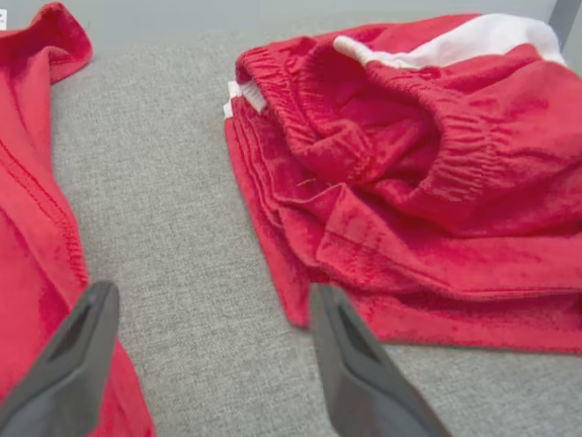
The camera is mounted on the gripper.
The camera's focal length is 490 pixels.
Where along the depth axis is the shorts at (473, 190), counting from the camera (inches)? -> 6.4in
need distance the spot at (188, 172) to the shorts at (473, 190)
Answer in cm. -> 11.1cm
